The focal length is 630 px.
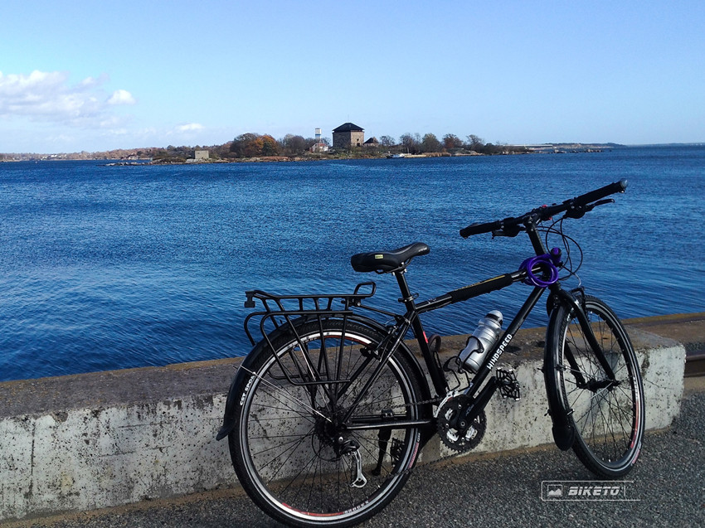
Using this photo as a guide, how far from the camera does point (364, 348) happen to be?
127 inches

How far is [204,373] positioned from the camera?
381 centimetres

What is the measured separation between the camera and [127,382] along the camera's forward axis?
3.63 m

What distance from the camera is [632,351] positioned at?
157 inches

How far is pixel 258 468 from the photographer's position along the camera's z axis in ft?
11.7

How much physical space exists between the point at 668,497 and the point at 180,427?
2.78 meters

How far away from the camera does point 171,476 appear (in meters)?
3.47

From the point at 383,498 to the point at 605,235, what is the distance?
29.7 m

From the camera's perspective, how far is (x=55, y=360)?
46.4ft

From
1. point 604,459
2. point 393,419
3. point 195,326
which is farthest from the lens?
point 195,326

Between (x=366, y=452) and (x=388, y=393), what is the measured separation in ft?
1.41

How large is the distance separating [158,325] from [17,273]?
10610 millimetres

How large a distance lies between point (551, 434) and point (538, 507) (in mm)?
762

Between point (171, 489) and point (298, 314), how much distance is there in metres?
1.32

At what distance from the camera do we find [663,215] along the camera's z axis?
38.8 metres

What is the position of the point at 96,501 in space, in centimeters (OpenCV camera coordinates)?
(-137, 128, 337)

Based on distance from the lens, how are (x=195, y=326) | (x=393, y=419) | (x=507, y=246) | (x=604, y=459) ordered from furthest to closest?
(x=507, y=246) → (x=195, y=326) → (x=604, y=459) → (x=393, y=419)

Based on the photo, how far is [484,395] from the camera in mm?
3449

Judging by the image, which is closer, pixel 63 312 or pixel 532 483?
pixel 532 483

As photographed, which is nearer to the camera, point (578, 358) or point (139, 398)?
point (139, 398)

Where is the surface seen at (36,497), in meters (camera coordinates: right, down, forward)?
(-1.64, 1.21, 3.26)

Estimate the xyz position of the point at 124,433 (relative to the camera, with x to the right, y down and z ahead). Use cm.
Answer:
(-121, 90, 335)

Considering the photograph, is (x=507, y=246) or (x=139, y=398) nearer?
(x=139, y=398)
